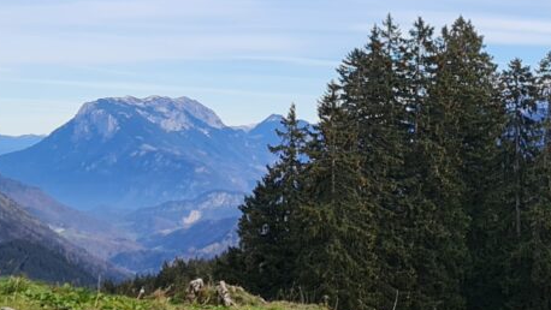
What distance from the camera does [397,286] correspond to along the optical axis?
4758cm

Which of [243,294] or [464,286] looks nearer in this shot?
[243,294]

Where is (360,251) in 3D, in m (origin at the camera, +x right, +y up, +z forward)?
(4.90, -5.55, 45.67)

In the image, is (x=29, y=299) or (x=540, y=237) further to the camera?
(x=540, y=237)

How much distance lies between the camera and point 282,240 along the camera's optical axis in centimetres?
4909

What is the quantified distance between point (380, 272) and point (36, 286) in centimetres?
3406

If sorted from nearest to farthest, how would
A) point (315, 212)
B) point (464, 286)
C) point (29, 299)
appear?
point (29, 299)
point (315, 212)
point (464, 286)

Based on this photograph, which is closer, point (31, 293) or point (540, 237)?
point (31, 293)

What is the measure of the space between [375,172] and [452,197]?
5655 millimetres

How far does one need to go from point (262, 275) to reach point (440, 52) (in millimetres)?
19270

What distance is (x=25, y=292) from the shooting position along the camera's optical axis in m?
14.1

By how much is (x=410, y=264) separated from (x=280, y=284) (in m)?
7.89

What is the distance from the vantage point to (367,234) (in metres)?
45.4

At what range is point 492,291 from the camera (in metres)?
52.4

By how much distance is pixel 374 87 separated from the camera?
50302 millimetres

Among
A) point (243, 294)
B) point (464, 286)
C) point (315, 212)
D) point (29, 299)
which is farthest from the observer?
point (464, 286)

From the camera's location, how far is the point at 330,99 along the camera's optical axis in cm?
4932

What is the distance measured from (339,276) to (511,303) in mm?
13633

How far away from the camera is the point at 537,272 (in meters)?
48.4

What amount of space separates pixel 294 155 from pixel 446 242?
37.2 ft

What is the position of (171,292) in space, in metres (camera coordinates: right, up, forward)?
(-2.16, -2.97, 17.97)

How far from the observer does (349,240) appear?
45357 millimetres

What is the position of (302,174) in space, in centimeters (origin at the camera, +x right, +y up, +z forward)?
(165, -115, 4652)
